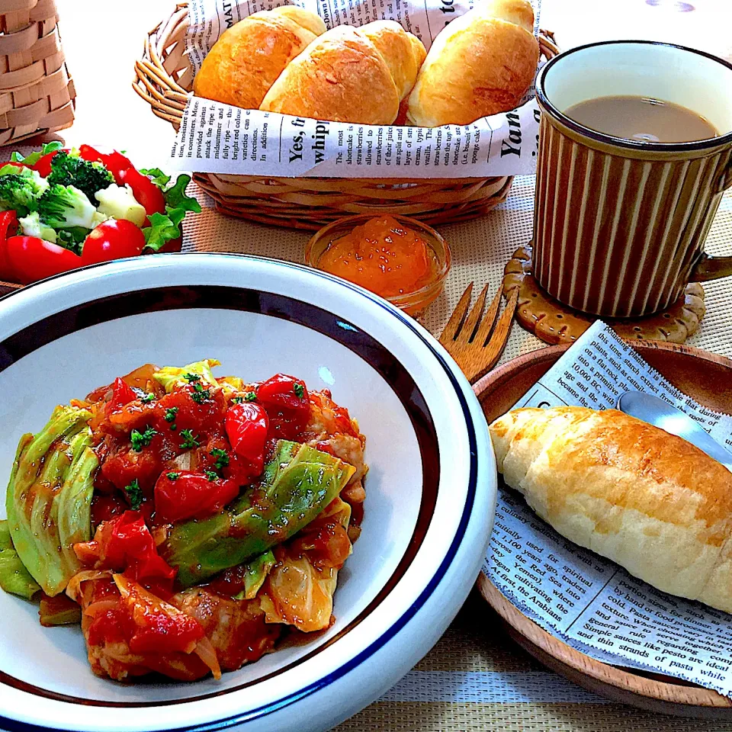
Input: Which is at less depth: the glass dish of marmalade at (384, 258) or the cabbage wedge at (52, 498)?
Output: cabbage wedge
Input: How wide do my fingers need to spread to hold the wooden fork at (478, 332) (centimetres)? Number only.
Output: 3.0
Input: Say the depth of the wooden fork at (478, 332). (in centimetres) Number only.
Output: 60.2
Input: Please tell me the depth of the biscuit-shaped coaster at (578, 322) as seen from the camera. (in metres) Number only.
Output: 0.607
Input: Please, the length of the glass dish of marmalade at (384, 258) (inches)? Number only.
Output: 2.8
